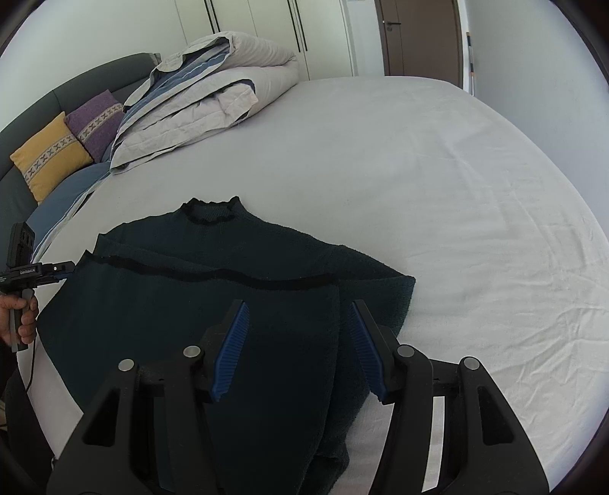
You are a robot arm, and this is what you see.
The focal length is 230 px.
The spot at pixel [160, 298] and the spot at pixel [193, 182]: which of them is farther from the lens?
The spot at pixel [193, 182]
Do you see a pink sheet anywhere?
No
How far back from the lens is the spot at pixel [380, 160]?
0.343 meters
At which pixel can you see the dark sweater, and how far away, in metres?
[213, 289], 0.212 meters
